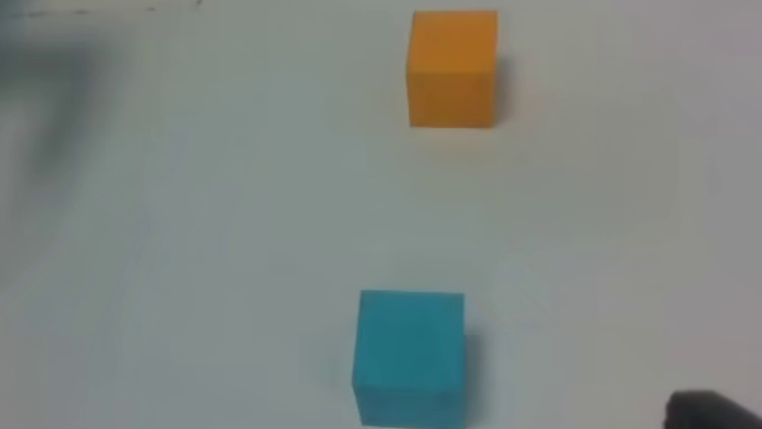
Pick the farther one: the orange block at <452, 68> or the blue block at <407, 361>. the orange block
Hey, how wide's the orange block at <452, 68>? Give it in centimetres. ~4.1 cm
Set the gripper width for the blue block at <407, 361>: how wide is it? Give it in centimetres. ~4.2 cm
